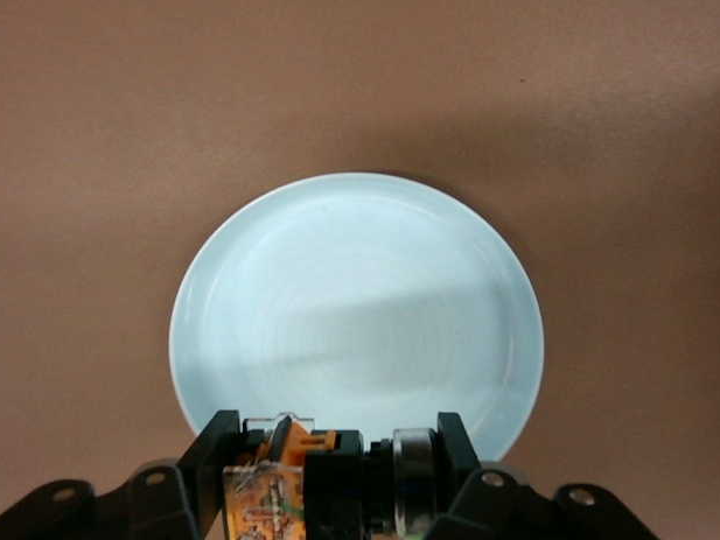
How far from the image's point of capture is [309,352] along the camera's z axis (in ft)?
0.792

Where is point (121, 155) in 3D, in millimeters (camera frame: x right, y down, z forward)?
(-117, -56, 222)

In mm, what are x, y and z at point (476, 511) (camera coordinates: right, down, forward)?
(25, 52, 95)

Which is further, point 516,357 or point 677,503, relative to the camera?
point 677,503

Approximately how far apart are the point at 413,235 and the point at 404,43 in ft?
0.291

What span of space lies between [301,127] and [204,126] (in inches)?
1.84

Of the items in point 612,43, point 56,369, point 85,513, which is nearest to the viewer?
point 85,513

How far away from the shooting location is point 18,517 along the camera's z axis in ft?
0.313

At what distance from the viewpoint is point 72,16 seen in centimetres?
20.8

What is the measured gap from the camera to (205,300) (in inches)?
9.07

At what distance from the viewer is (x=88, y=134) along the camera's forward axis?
0.220 meters

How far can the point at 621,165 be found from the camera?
0.722ft

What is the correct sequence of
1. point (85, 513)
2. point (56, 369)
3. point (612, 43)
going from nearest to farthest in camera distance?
point (85, 513), point (612, 43), point (56, 369)

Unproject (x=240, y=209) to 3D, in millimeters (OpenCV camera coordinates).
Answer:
(-54, -28, 207)

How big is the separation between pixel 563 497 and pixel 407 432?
55 mm

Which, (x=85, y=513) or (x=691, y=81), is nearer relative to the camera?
(x=85, y=513)

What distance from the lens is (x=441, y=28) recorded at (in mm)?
207

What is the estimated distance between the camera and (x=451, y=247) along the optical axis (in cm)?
22.4

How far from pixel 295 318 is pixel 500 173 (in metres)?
0.127

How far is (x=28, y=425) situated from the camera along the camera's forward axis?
0.848ft

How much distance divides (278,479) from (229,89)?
0.173 metres

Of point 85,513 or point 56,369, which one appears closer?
point 85,513

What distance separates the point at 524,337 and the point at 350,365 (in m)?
0.091
